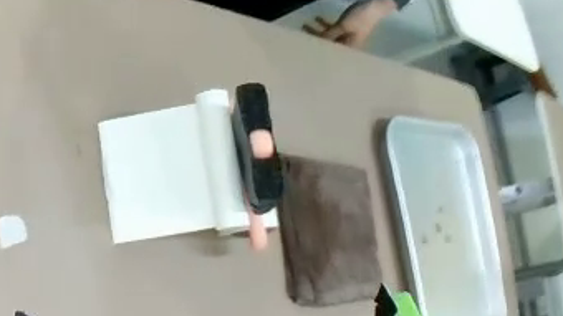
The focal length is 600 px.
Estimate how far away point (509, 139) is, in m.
3.784
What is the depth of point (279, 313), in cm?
58.4
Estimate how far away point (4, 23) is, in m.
0.452
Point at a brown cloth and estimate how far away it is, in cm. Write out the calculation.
Location: (323, 212)
Endpoints: (319, 160), (336, 303)
Apparent size = √((336 - 319)² + (303 - 160)²) = 144 px
True size ≈ 16.3 cm
Distance = focal length × true size / apparent size = 600 × 16.3 / 144 = 67.9 cm
